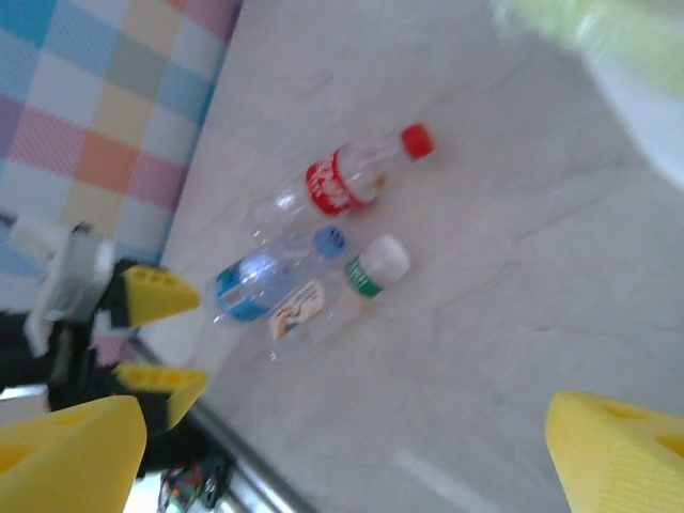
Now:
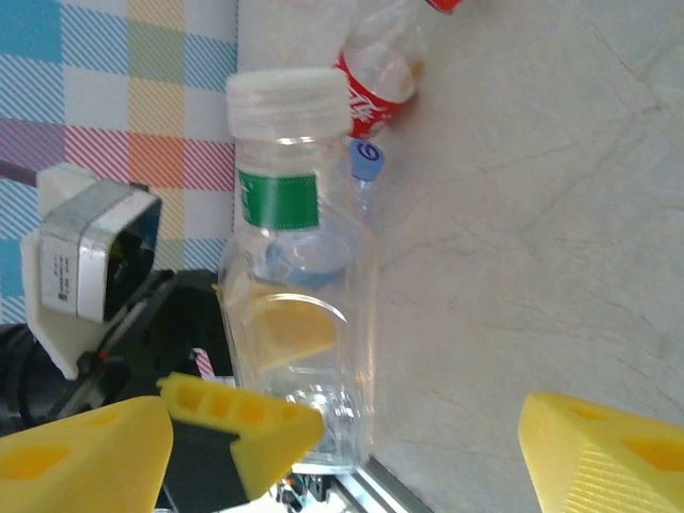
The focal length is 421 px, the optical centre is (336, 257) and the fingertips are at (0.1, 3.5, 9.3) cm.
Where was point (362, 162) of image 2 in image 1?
[330, 244]
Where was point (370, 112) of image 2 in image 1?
[345, 202]
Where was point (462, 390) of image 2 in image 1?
[366, 418]
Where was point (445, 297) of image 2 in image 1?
[366, 348]
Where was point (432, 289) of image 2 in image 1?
[358, 339]
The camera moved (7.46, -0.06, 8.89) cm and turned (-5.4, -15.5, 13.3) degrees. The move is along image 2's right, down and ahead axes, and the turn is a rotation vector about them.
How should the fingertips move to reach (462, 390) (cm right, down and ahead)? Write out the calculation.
Match in image 1: (366, 418)
Lens distortion: small
Corrected for the turn = (366, 418) rotated by (5.4, 15.5, -13.3) degrees = (516, 358)
Parallax in x = 516 - 462 = 54 px
Pixels from centre = 516 - 336 = 180 px
Depth = (focal length * move right - pixels from centre * move ahead) / parallax = (421 * 7.46 - 180 * 8.89) / 54 = (3140.66 - 1600.2) / 54 = 1540.46 / 54 = 28.5 cm
Right of the camera = (x - centre x) * depth / focal length = (462 - 336) * 28.5 / 421 = 8.5 cm
Down from the camera = (y - centre y) * depth / focal length = (390 - 257) * 28.5 / 421 = 9.0 cm
Offset = (right, down, depth) - fingertips = (8.5, 9.0, 28.5) - (0.1, 3.5, 9.3) = (8.4, 5.5, 19.2) cm
Would the fingertips close on that exact spot? no
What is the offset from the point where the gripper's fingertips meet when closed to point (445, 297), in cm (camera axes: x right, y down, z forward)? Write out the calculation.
Match in image 1: (366, 348)
Lens distortion: small
Corrected for the turn = (366, 348) rotated by (5.4, 15.5, -13.3) degrees = (500, 288)
Parallax in x = 500 - 445 = 55 px
Pixels from centre = 500 - 336 = 164 px
Depth = (focal length * move right - pixels from centre * move ahead) / parallax = (421 * 7.46 - 164 * 8.89) / 55 = (3140.66 - 1457.96) / 55 = 1682.7 / 55 = 30.6 cm
Right of the camera = (x - centre x) * depth / focal length = (445 - 336) * 30.6 / 421 = 7.9 cm
Down from the camera = (y - centre y) * depth / focal length = (297 - 257) * 30.6 / 421 = 2.9 cm
Offset = (right, down, depth) - fingertips = (7.9, 2.9, 30.6) - (0.1, 3.5, 9.3) = (7.8, -0.6, 21.3) cm
Would the fingertips close on that exact spot? no
